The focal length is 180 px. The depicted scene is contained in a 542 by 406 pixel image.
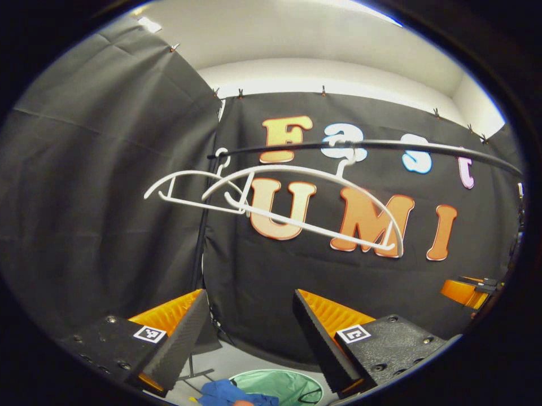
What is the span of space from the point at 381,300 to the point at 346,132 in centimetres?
95.4

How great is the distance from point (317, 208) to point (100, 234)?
0.872 m

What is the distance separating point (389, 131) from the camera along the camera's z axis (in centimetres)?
73.6

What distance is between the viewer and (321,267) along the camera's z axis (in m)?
0.756

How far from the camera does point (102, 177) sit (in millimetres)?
393

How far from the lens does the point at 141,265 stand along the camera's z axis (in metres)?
0.571

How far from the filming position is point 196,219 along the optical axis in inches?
37.43

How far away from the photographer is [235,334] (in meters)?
0.846

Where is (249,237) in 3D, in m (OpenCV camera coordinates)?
(-0.107, 0.199, 0.906)

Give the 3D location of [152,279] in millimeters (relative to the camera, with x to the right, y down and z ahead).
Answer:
(-531, 399, 621)

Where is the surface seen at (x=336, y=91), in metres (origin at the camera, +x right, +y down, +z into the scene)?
(0.461, -0.844, 0.938)

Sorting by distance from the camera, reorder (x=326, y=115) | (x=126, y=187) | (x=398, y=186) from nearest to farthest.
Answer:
(x=126, y=187), (x=398, y=186), (x=326, y=115)

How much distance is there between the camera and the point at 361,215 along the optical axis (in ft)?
2.332

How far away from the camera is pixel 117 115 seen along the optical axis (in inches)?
15.51

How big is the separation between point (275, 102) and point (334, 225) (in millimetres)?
891

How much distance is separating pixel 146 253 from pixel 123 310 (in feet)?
1.086

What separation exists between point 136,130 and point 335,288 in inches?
45.25

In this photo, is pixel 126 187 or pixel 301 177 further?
pixel 301 177

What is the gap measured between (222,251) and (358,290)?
29.16 inches

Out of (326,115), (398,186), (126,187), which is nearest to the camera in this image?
(126,187)

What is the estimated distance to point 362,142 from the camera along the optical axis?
0.867ft

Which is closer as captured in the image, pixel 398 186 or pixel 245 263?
pixel 398 186

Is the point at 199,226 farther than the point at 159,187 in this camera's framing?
Yes
